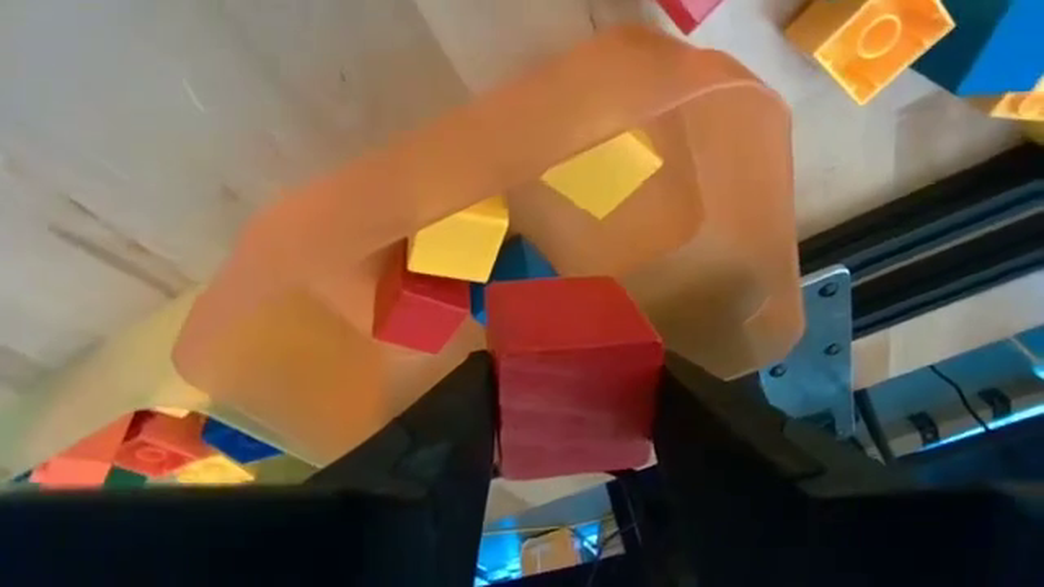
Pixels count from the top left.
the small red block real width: 3.1 centimetres
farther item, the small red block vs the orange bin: the orange bin
